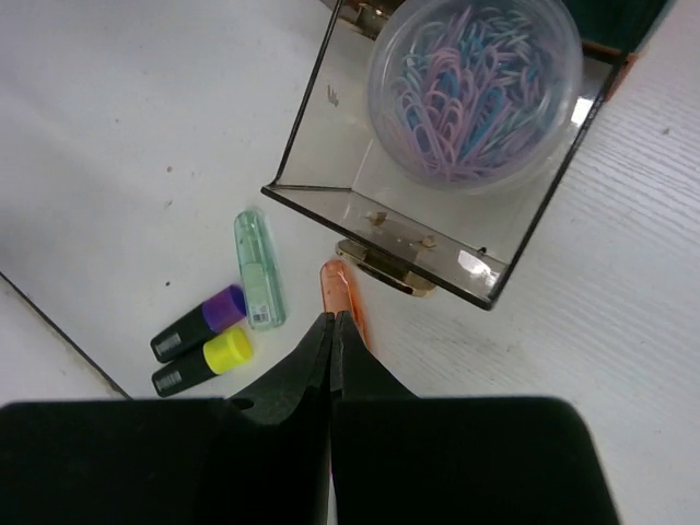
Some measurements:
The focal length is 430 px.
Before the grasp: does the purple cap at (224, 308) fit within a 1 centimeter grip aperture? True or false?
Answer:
False.
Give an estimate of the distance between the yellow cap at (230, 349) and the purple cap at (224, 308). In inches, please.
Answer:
1.2 inches.
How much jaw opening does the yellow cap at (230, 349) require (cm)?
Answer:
3.5 centimeters.
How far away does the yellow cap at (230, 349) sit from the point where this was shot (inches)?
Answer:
12.4 inches.
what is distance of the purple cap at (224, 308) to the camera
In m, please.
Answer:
0.313 meters.
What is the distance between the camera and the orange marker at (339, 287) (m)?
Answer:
0.278 meters.
